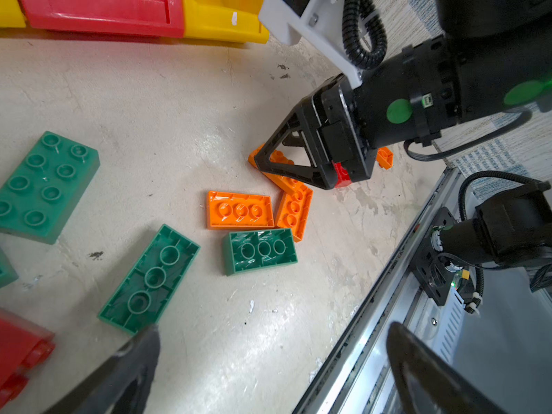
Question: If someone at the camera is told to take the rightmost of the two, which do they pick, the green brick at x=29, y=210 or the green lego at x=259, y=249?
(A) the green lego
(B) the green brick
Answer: (A) the green lego

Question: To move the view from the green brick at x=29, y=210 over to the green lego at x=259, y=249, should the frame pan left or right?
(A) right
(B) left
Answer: (A) right

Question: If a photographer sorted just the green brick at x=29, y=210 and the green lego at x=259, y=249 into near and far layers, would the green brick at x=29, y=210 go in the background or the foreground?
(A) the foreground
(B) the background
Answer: (A) the foreground

